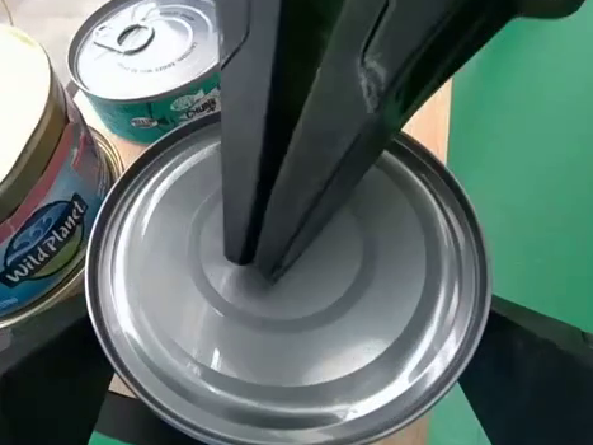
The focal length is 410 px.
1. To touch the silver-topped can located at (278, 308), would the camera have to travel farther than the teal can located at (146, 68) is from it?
no
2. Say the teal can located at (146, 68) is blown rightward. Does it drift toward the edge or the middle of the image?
the middle
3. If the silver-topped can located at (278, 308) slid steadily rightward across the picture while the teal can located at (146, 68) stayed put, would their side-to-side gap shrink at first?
no
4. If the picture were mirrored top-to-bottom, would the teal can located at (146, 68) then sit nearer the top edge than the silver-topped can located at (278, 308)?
no
